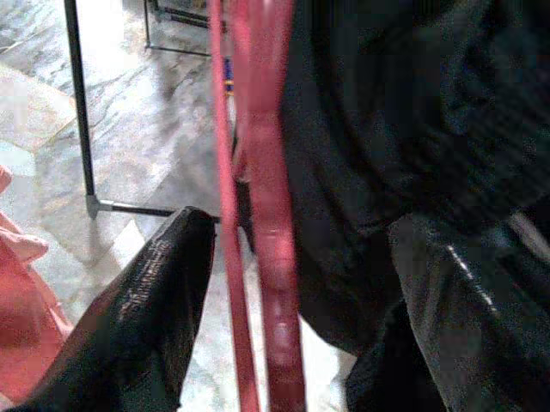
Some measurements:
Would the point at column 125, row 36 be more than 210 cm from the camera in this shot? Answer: no
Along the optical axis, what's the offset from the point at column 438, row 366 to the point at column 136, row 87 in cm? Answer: The point at column 136, row 87 is farther by 89.4 cm.
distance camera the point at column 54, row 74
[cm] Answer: Roughly 91.7 cm.
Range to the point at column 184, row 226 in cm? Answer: It's about 8.3 cm away.
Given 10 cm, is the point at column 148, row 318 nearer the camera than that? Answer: yes
